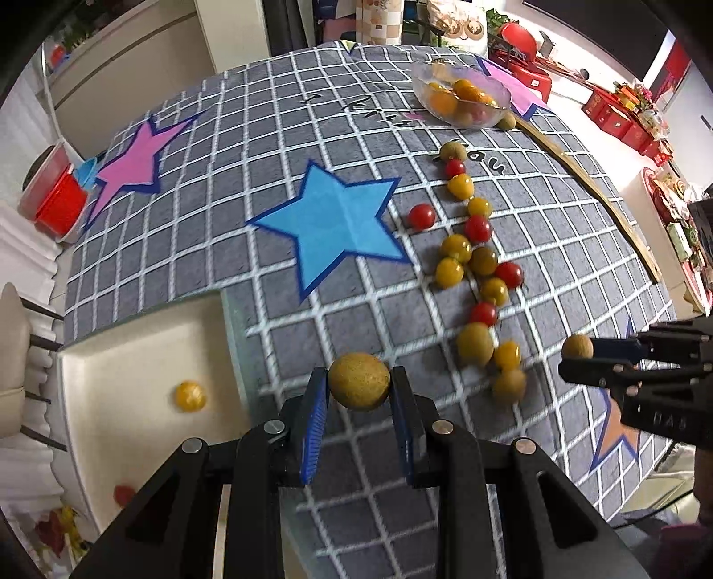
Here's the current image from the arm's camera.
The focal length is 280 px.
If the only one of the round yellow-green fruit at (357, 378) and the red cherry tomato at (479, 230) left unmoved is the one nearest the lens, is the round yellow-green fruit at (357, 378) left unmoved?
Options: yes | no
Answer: yes
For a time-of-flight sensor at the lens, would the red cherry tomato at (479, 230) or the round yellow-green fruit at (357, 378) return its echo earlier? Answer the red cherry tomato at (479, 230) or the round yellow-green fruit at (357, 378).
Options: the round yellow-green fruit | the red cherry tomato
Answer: the round yellow-green fruit
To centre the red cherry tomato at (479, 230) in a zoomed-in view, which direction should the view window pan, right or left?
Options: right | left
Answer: right
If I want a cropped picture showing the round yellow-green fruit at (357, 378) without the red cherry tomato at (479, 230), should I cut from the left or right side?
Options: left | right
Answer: right
